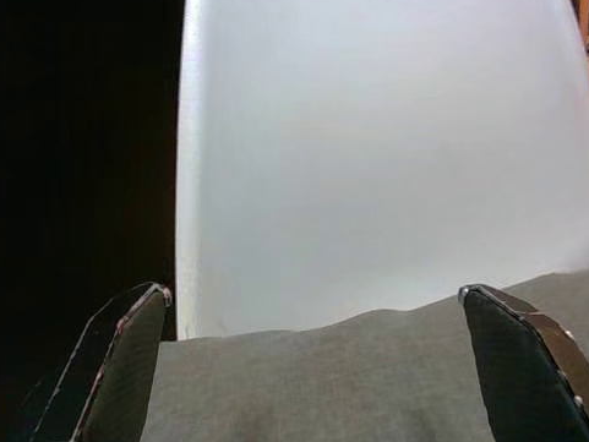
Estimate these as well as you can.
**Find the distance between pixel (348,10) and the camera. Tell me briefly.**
Around 38.4cm.

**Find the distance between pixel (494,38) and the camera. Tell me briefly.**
Around 40.5cm.

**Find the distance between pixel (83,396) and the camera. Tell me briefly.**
Around 7.0cm.

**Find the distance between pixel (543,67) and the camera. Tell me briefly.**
Around 41.5cm.

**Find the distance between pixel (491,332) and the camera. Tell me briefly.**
Around 10.0cm.

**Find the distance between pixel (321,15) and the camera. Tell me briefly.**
Around 38.4cm.

